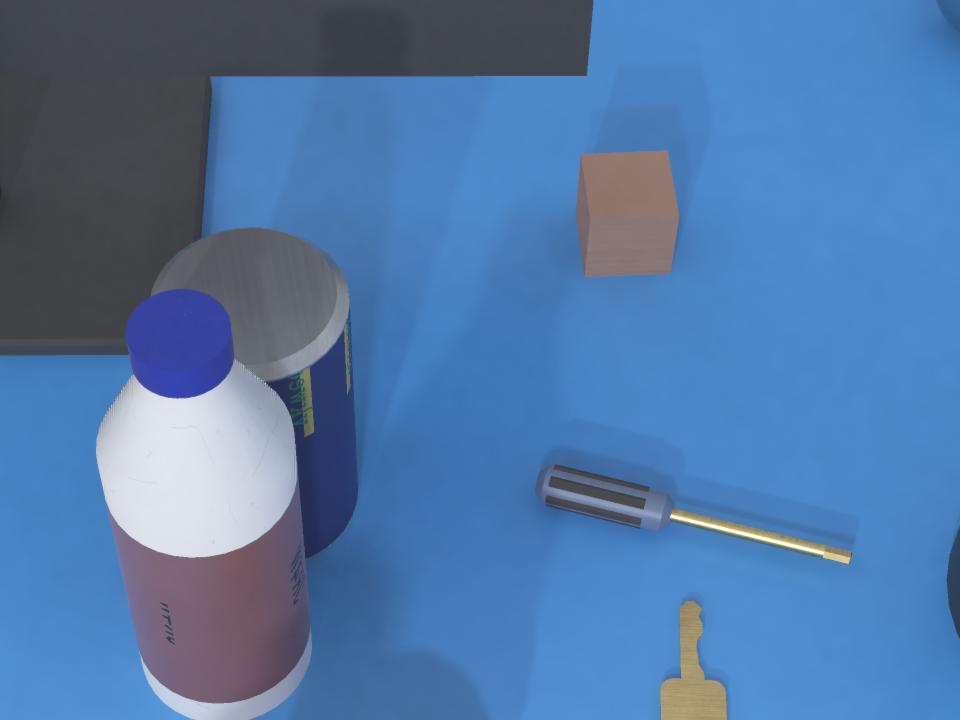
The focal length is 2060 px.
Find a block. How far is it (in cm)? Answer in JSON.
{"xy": [626, 213], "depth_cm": 81.7}
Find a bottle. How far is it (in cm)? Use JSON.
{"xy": [206, 515], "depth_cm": 61.4}
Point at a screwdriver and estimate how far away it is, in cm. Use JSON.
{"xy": [652, 509], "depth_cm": 75.8}
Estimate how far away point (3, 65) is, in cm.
79.5
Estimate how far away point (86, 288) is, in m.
0.82
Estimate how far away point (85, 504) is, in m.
0.77
